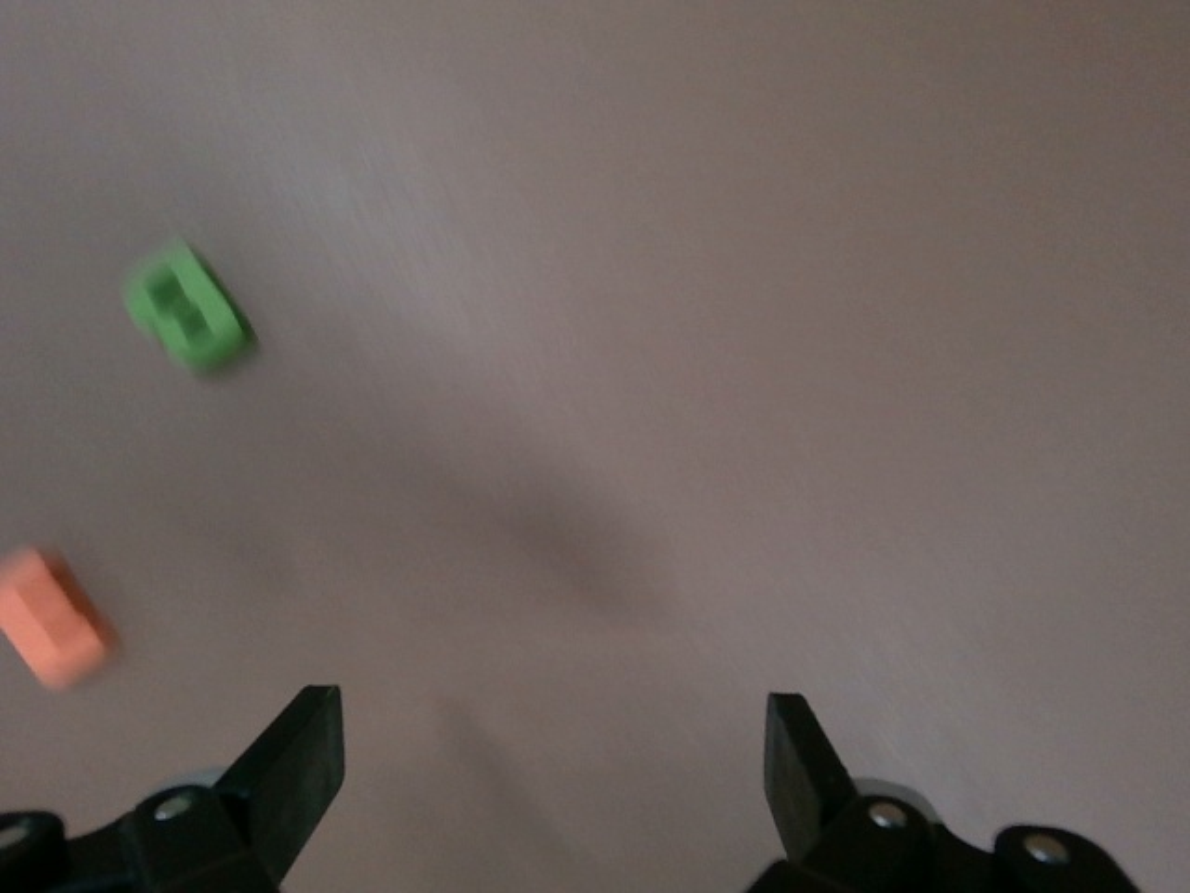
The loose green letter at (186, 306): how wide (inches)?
1.0 inches
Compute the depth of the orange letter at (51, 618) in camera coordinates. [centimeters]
20.2 centimeters
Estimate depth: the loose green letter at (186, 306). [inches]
8.2 inches
